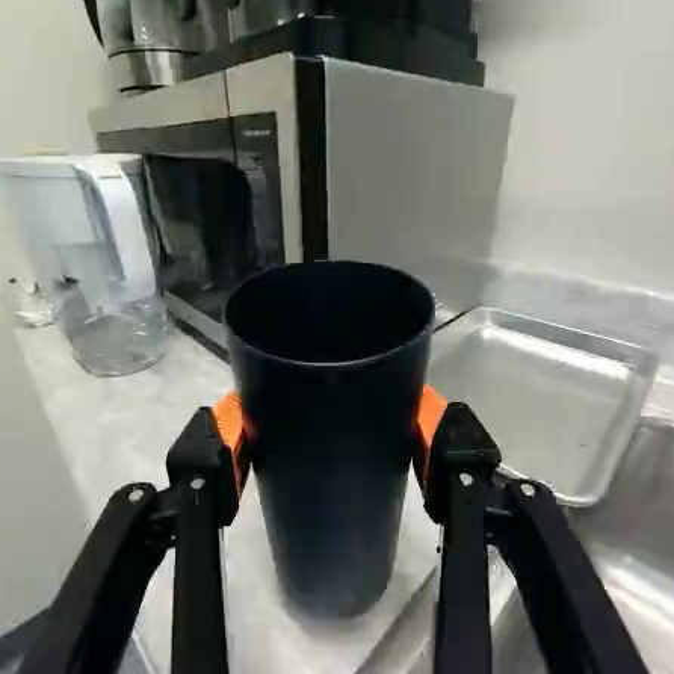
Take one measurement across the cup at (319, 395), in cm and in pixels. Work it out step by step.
Actual size: about 17.7 cm
Opposite edges: (295, 606), (335, 261)
Size in pixels = sqrt((335 - 295)^2 + (606 - 261)^2) = 347 px
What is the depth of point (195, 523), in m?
0.110
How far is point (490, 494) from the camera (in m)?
0.124
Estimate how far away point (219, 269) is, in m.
0.418
